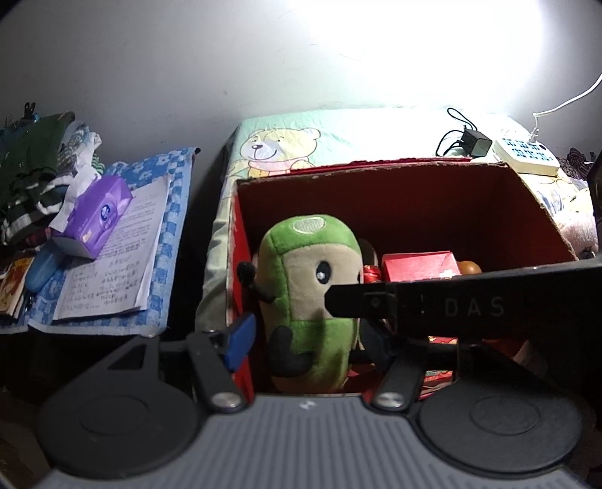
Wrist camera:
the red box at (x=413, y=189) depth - 10.1 inches
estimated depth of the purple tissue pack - 14.0 inches
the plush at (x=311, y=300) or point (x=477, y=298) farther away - The plush at (x=311, y=300)
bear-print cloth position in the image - (x=282, y=146)
